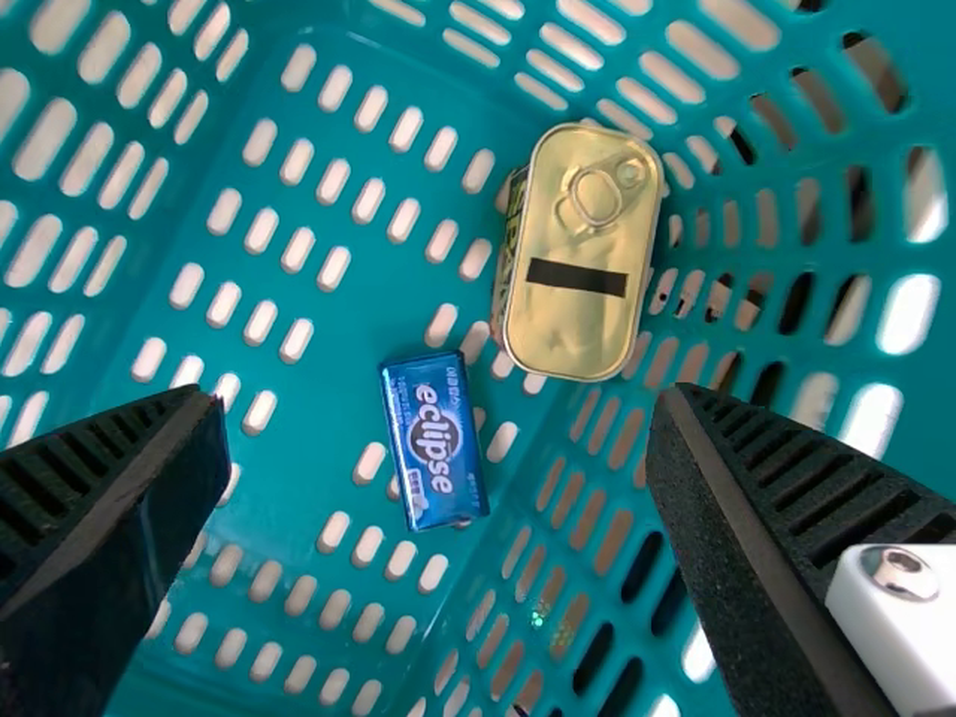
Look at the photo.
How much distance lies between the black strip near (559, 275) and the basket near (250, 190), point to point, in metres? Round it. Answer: It comes to 0.14 m.
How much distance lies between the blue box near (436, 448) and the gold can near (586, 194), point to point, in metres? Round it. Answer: It comes to 0.13 m.
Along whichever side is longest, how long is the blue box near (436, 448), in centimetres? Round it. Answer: My estimate is 8 cm.
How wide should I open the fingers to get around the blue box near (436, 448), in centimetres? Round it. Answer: That'd be about 4 cm.
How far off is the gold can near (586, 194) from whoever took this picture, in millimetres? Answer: Around 237 mm.
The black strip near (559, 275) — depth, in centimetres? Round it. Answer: 24 cm, roughly.
